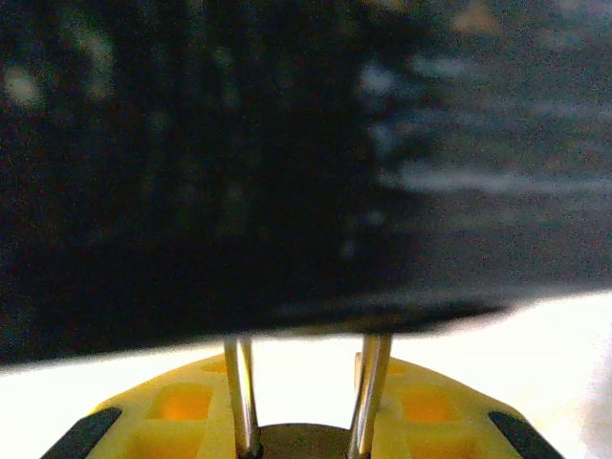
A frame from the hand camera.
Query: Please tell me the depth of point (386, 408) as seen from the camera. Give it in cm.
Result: 6.6
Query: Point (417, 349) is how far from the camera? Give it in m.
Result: 0.126
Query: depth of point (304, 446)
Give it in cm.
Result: 7.4
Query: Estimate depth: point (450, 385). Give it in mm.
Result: 72
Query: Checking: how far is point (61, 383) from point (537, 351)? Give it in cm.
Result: 16.2
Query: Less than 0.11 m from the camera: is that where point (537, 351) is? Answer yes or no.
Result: No
